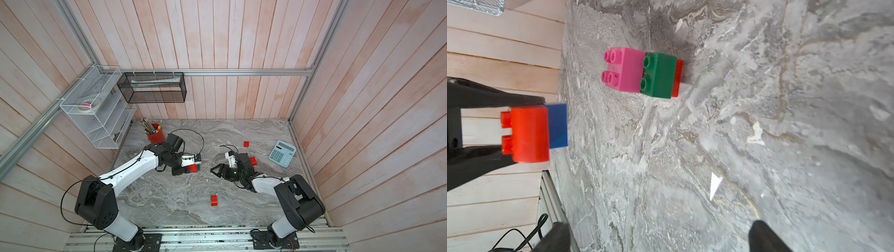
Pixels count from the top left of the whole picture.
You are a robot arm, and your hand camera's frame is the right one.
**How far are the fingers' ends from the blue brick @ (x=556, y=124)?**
about 11.5 cm

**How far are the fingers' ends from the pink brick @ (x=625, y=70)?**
about 12.2 cm

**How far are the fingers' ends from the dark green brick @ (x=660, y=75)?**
about 11.8 cm

